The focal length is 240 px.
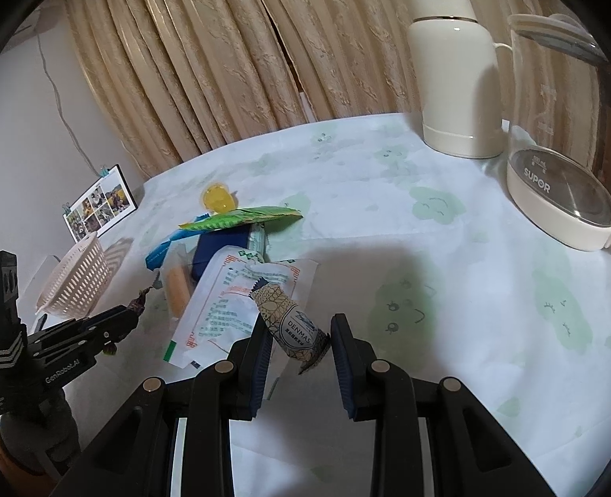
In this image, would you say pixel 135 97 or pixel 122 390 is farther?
pixel 135 97

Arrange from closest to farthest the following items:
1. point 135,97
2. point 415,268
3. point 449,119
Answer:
point 415,268, point 449,119, point 135,97

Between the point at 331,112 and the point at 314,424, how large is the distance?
928 millimetres

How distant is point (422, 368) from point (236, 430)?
11.3cm

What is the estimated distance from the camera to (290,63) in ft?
2.162

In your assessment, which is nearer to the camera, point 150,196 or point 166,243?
point 166,243

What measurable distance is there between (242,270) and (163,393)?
0.119m

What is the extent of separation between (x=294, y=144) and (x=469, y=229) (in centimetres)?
33.7

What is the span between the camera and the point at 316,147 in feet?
1.229

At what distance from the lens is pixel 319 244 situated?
207 millimetres

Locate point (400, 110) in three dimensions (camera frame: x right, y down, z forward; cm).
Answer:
(31.4, -45.5, 66.2)

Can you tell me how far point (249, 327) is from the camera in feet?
0.483

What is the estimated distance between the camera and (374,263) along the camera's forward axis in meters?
0.174

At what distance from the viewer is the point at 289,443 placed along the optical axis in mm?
99

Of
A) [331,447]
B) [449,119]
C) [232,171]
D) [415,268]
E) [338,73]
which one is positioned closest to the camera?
[331,447]

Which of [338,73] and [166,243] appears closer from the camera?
[166,243]

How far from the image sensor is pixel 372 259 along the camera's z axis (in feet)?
0.581

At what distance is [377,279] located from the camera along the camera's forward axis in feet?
0.534

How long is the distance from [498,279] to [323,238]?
14.7cm

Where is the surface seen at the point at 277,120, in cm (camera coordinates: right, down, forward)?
(-10.0, -47.4, 80.5)

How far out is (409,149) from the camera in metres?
0.290

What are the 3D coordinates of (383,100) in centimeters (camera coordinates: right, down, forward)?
(27.4, -52.1, 71.1)

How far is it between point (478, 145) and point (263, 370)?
318 mm
